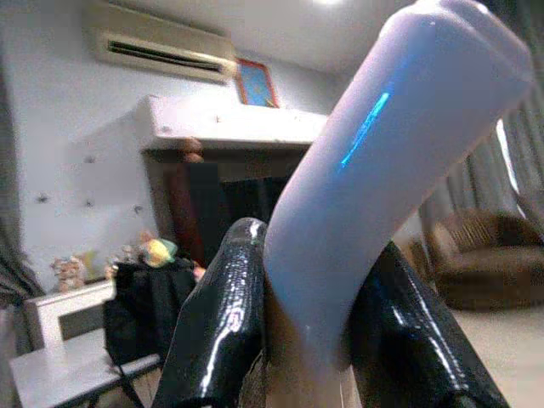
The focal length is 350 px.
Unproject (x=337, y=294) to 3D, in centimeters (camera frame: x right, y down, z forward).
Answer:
(1.2, 1.7, 6.5)

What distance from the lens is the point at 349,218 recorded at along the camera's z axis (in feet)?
0.20

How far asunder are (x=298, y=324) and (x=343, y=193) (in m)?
0.03

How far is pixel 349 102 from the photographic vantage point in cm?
6.6

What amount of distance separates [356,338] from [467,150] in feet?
0.14

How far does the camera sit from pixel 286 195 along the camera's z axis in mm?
71

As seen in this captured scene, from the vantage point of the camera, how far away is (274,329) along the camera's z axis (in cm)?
7.1

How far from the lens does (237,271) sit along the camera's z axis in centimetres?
6.3

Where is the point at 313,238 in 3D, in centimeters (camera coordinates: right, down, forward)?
(0.8, 0.7, 6.4)

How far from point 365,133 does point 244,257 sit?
3.3cm

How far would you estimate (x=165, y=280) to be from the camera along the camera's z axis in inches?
35.14

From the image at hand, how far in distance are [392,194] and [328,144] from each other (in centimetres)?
1.5

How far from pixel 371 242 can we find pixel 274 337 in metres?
0.03

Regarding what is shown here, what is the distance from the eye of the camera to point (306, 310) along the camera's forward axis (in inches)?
2.63

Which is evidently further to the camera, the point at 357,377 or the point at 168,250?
the point at 168,250

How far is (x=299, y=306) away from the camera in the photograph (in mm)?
67

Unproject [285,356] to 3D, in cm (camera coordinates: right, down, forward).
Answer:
(0.3, 3.2, 7.1)

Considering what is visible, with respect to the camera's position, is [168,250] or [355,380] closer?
[355,380]

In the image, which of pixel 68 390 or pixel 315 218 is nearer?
pixel 315 218

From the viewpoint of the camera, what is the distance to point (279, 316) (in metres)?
0.07

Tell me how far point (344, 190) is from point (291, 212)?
11 millimetres
